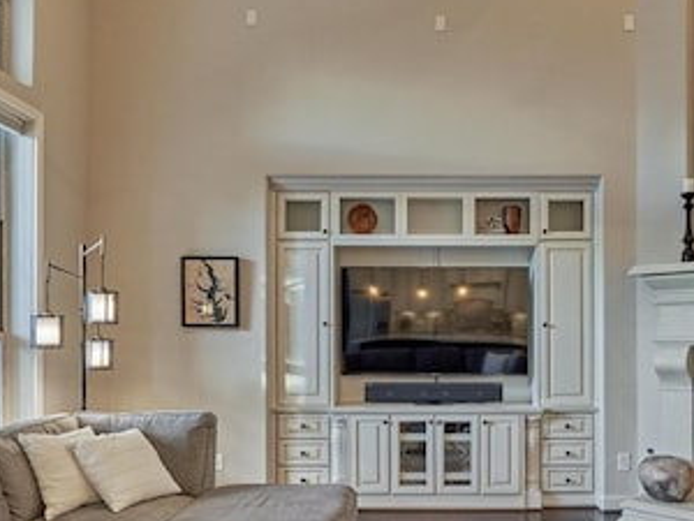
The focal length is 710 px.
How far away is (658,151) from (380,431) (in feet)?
9.01

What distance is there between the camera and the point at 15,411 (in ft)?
14.6

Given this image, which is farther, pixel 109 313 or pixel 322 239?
pixel 322 239

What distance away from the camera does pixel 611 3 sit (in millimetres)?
5067

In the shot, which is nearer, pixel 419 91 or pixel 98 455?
pixel 98 455

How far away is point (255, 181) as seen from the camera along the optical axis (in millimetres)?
5296

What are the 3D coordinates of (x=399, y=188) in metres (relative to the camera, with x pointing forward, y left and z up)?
(5.28, -0.40, 0.51)

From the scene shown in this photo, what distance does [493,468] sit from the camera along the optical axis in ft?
16.0

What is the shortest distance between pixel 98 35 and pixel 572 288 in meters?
3.83

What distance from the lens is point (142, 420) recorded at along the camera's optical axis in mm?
3919

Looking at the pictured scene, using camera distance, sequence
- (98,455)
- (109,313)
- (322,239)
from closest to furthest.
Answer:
(98,455), (109,313), (322,239)

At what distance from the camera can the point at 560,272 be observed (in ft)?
16.5

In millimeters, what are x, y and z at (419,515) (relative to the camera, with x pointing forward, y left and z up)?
(4767, -511, -1767)

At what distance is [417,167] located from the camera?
5.17 meters

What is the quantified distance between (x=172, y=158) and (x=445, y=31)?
2.15 m

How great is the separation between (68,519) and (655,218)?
393cm

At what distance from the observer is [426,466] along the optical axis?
4952 millimetres

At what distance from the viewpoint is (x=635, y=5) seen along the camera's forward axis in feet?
16.5

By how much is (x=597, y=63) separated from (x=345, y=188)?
201 cm

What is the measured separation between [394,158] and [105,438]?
273 cm

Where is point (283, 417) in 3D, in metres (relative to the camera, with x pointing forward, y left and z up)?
(5.16, 0.44, -1.15)

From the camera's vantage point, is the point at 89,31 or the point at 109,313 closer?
the point at 109,313

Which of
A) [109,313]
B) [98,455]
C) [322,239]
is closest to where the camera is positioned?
[98,455]
